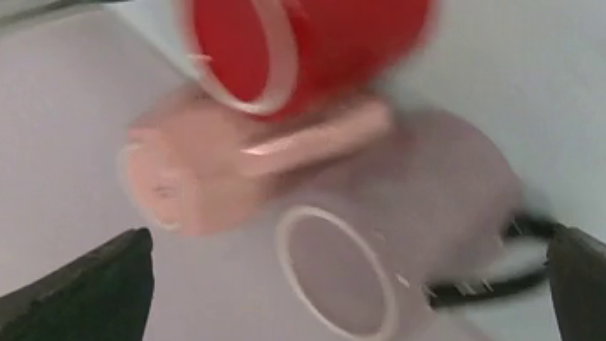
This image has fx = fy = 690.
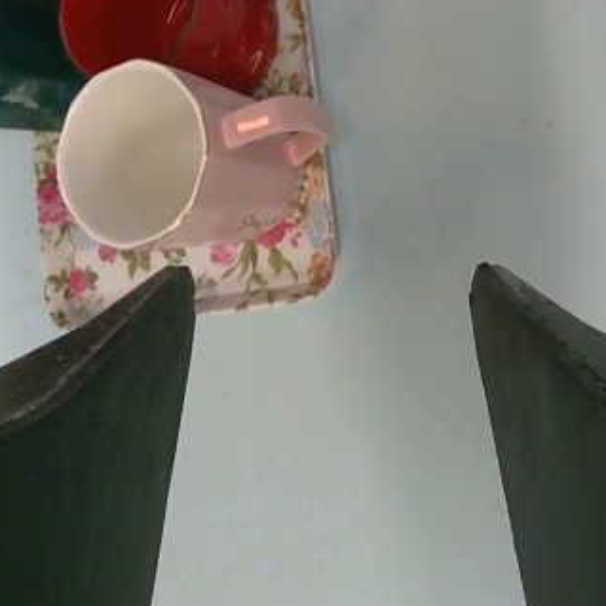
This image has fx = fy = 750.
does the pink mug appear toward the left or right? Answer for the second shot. left
